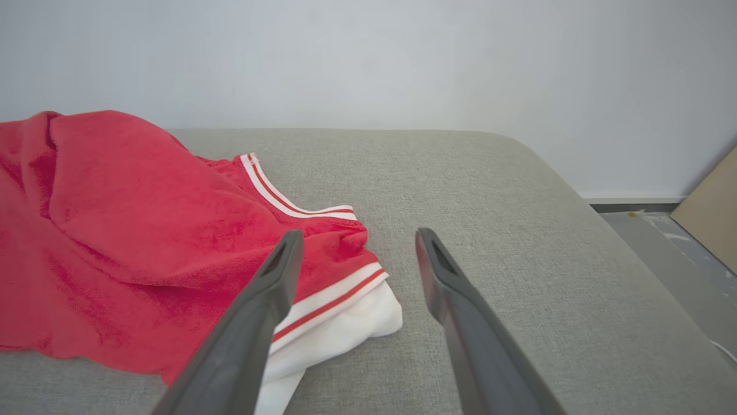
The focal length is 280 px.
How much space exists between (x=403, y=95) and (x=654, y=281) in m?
0.496

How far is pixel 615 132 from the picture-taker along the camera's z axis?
687mm

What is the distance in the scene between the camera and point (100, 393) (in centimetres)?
16.0

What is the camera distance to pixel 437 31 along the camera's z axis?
50.7 centimetres

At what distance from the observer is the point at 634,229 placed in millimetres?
868

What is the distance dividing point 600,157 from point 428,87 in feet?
1.732

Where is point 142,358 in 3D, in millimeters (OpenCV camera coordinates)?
(-136, 78, 165)

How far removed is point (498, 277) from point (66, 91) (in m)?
0.788

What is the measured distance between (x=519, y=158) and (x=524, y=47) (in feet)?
0.953

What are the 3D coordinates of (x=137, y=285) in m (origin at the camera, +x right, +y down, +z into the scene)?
(-0.156, 0.038, 0.186)

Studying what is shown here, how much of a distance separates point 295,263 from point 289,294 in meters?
0.014

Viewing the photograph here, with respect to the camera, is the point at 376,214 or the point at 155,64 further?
the point at 155,64

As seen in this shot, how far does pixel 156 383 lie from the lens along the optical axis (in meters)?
0.167

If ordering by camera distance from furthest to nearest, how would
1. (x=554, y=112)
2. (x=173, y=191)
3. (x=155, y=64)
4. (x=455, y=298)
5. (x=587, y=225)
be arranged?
(x=554, y=112), (x=155, y=64), (x=587, y=225), (x=173, y=191), (x=455, y=298)

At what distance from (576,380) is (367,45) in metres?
0.563

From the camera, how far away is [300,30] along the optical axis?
0.485m

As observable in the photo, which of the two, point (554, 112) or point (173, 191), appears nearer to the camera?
point (173, 191)

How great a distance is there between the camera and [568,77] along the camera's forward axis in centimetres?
58.4

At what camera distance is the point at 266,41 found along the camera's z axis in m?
0.490

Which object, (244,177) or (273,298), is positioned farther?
(244,177)

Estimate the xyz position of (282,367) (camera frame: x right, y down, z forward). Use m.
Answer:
(-0.051, 0.082, 0.167)

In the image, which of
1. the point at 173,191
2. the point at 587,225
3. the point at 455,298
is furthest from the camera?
the point at 587,225

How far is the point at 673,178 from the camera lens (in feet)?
2.676
